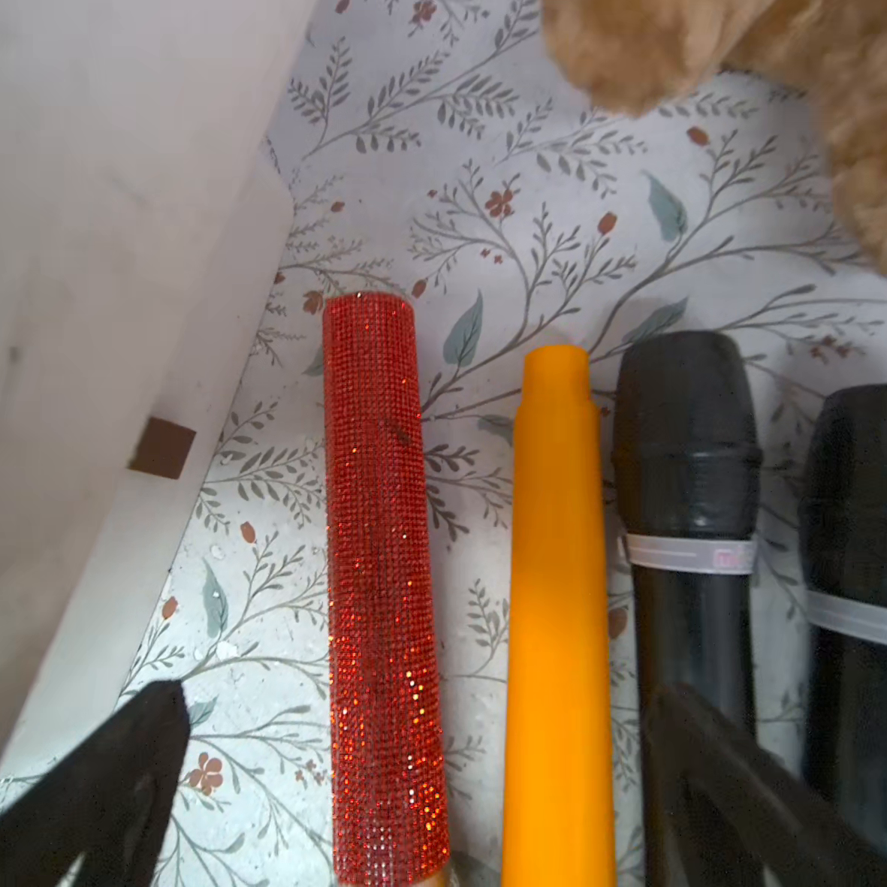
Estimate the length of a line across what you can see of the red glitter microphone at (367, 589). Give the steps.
True span ≈ 3.7 cm
Edge pixels: (329, 591), (431, 588)
Span in the image = √((431 − 329)² + (591 − 588)²) = 102 px
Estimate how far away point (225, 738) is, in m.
0.215
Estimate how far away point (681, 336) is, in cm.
16.3
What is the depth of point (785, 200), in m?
0.202
